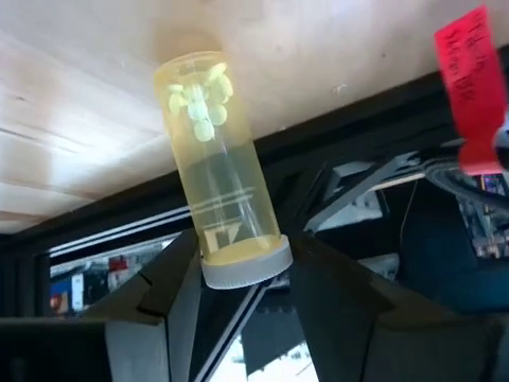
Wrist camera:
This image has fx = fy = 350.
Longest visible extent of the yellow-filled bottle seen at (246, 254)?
68 mm

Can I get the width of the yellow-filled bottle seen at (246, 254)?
24 mm

